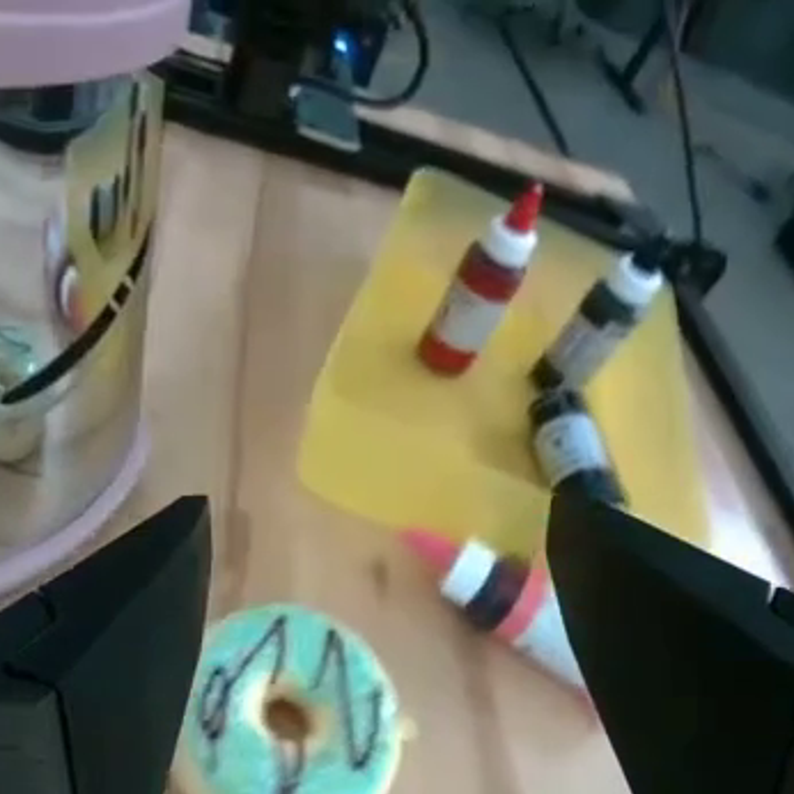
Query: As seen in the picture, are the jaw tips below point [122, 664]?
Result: Nope
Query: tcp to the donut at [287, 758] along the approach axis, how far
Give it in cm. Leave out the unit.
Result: 8.8
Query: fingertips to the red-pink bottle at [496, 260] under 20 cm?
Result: Nope
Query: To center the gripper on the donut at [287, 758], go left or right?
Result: left
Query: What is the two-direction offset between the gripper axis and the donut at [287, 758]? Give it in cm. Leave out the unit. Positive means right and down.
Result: (-2.3, 13.3)
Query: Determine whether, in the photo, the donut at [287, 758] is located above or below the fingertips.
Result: Below
